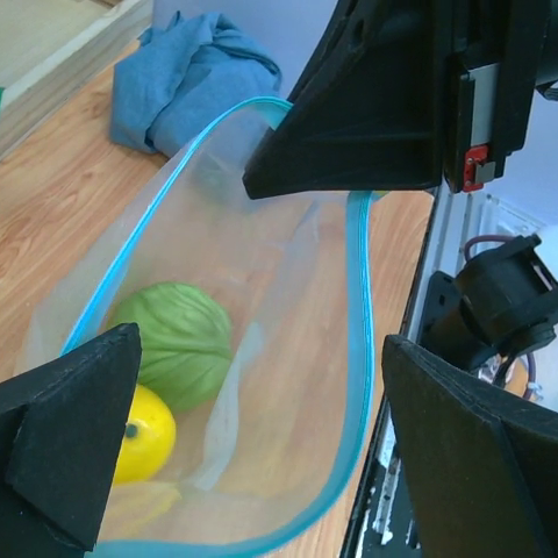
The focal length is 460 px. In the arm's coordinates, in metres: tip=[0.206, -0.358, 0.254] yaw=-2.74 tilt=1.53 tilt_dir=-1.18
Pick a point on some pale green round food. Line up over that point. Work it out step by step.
Pale green round food: at (183, 324)
Where the gripper would land: (179, 494)
Error right in the image ≈ -0.018 m
Error up in the image ≈ 0.090 m
Image right, in the arm's axes = (cos(yaw), sin(yaw)) = (cos(-2.74), sin(-2.74)) = (-0.920, -0.391)
Image up, in the arm's axes = (-sin(yaw), cos(yaw)) = (0.391, -0.920)
Move = error right · image right + error up · image up = -0.018 · (-0.920, -0.391) + 0.090 · (0.391, -0.920) = (0.052, -0.076) m
Target = tip + move = (0.206, -0.358) + (0.052, -0.076) = (0.258, -0.434) m
Distance to move = √(0.052² + (-0.076)²) = 0.092 m
Lined up before the move (within 0.02 m)? 0.092 ≥ 0.02, so no
